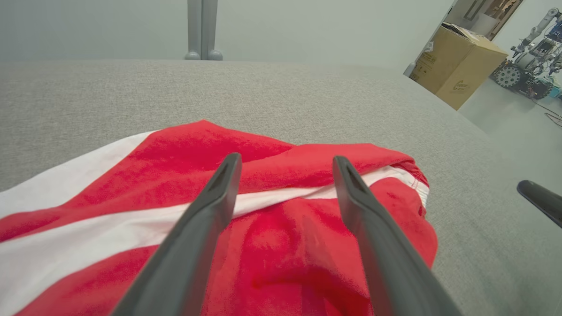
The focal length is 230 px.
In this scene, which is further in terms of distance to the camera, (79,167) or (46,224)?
(79,167)

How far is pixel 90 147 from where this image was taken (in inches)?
6.24

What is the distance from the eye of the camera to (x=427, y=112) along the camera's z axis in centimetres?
34.8

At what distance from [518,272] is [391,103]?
9.22 inches

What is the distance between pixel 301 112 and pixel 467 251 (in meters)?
0.197

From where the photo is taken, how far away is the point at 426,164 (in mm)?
252

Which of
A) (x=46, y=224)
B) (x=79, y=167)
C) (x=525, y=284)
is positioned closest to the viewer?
(x=46, y=224)

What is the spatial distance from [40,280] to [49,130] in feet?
0.351

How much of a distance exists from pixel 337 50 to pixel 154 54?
21.60 inches

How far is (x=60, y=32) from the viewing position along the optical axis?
389 millimetres

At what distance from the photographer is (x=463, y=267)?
0.582 feet

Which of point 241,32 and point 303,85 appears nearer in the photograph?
point 303,85

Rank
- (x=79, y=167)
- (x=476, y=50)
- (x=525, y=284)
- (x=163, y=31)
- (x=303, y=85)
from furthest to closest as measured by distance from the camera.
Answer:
(x=476, y=50) → (x=163, y=31) → (x=303, y=85) → (x=525, y=284) → (x=79, y=167)

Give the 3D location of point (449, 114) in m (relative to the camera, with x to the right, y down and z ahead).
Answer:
(0.279, -0.071, 0.371)

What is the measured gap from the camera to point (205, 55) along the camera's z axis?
59.5 cm

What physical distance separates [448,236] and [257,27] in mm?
620

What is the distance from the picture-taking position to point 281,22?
24.16 inches

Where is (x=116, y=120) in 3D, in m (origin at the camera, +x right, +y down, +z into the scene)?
(-0.134, -0.030, 0.181)

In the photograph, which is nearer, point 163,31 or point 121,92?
point 121,92

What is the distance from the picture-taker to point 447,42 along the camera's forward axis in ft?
2.821

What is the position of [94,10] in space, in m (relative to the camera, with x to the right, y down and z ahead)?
(-0.349, -0.275, 0.397)

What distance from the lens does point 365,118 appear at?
28.1cm

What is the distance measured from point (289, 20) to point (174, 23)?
302 millimetres
